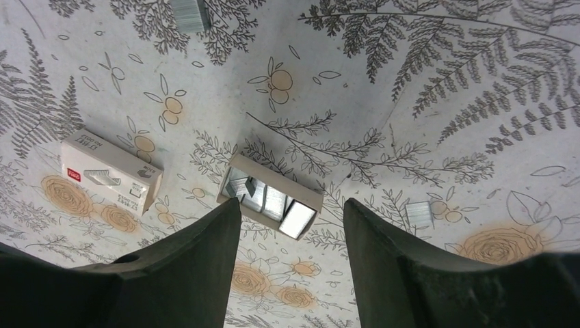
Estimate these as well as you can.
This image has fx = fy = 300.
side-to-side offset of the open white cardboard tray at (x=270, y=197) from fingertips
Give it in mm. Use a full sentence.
Measured left/right from the fingertips, the open white cardboard tray at (x=270, y=197) sits 12 millimeters to the left.
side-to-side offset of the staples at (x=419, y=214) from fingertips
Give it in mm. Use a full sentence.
Measured left/right from the fingertips, the staples at (x=419, y=214) sits 71 millimeters to the right.
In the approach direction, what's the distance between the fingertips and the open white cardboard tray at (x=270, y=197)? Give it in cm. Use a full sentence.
Along where the gripper points, the separation between its tips and the open white cardboard tray at (x=270, y=197) is 1.2 centimeters.
